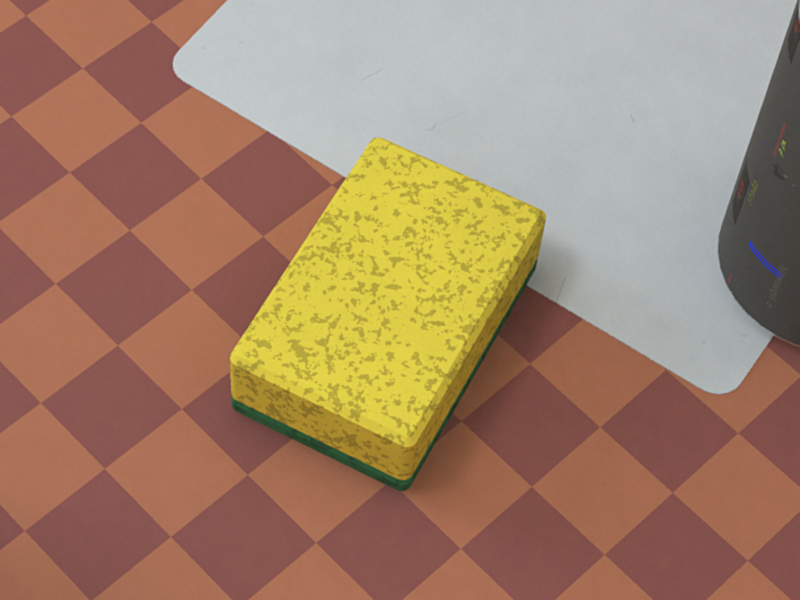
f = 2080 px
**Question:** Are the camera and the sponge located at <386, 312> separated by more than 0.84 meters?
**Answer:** No.

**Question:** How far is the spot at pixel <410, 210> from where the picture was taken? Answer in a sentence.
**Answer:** Along the camera's viewing axis, the spot at pixel <410, 210> is 0.602 meters out.

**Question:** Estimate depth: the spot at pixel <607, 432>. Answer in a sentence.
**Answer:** Relative to the camera, the spot at pixel <607, 432> sits at a depth of 0.602 meters.

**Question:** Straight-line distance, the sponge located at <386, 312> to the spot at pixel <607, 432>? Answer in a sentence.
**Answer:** The segment joining the sponge located at <386, 312> and the spot at pixel <607, 432> has a length of 0.075 meters.

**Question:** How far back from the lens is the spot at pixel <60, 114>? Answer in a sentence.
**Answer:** The spot at pixel <60, 114> sits 0.650 meters from the camera.

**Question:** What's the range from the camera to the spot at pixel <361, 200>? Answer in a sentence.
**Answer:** In camera coordinates, the spot at pixel <361, 200> has a depth of 0.603 meters.

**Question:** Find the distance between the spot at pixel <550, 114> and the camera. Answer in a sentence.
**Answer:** Looking through the camera, the spot at pixel <550, 114> is about 0.660 meters away.

